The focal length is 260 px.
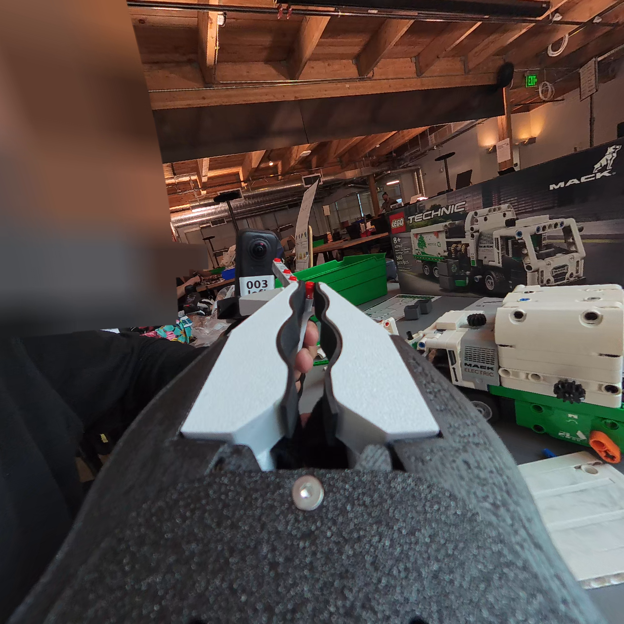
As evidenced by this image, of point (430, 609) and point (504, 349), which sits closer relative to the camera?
point (430, 609)

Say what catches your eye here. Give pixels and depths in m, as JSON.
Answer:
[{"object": "green bin", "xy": [344, 277], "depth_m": 0.595}]

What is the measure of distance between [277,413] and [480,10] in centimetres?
530.5

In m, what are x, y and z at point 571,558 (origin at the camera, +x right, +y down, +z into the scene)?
(0.119, 0.113, 0.120)

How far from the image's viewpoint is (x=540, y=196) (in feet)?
1.152

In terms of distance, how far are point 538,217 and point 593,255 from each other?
79mm

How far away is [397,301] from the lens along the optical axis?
0.577 m

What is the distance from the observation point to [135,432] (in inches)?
2.52

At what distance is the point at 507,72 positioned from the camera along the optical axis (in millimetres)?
4867

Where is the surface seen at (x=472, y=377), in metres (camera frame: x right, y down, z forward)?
(0.121, 0.049, 0.198)

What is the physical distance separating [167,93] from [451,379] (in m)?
4.580

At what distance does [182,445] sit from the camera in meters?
0.061

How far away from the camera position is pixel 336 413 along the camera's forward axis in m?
0.070

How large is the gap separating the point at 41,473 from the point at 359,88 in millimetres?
5531

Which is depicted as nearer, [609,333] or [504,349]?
[609,333]

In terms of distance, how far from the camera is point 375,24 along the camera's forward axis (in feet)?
11.701

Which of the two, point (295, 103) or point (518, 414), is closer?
point (518, 414)

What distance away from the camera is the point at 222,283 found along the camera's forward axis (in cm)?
283.6
